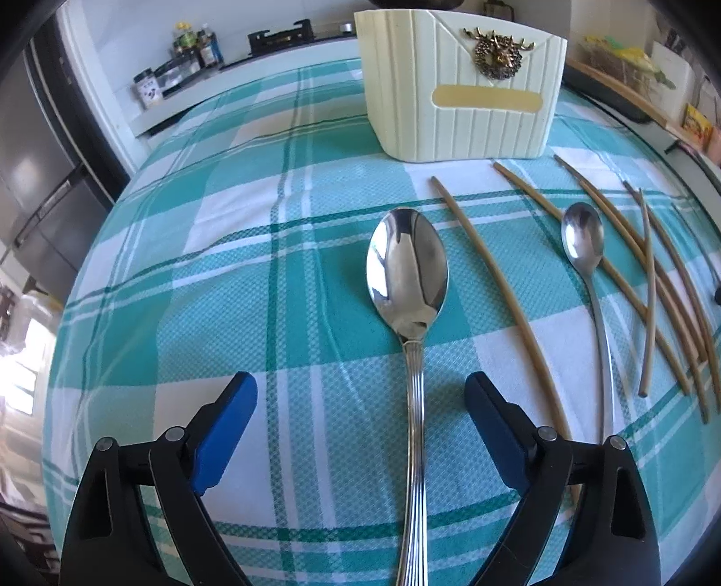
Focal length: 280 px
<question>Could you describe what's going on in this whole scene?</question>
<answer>A gripper with blue pads reaches over a table covered with a teal and white cloth, with a shiny metal spoon lying between its fingers. A smaller spoon and several thin brown sticks lie to the right, and a cream container stands behind them. In the background there are kitchen counters with bottles and other items.</answer>
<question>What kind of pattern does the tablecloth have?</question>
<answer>Teal and white plaid</answer>
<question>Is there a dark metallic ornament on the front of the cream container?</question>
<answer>Yes, there is</answer>
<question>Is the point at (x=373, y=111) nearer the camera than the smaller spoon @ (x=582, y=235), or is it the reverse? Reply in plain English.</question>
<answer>The smaller spoon @ (x=582, y=235) is closer to the camera.</answer>
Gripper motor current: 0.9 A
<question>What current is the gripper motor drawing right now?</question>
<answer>The gripper motor is drawing 0.9 A.</answer>
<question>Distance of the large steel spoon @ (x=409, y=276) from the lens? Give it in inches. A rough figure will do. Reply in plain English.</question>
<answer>I'd estimate 5 in.</answer>
